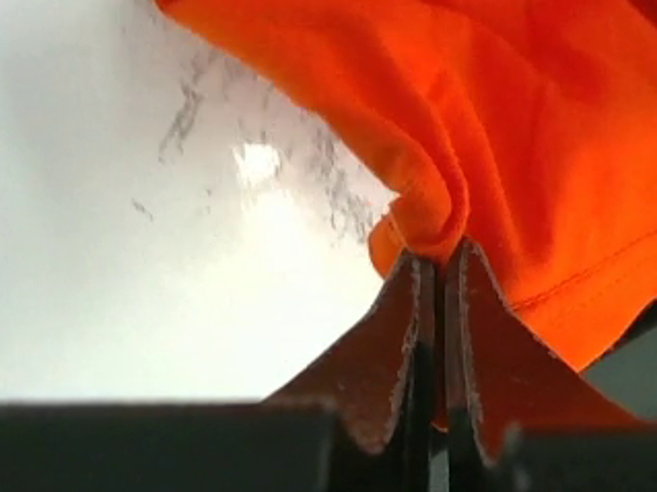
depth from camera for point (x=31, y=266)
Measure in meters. 0.201 m
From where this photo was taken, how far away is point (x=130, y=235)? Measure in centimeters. 20.8 cm
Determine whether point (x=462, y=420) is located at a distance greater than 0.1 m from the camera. Nope
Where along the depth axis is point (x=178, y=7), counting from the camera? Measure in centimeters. 18.4 cm
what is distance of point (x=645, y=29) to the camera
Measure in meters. 0.205 m
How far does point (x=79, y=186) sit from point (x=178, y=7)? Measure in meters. 0.048 m
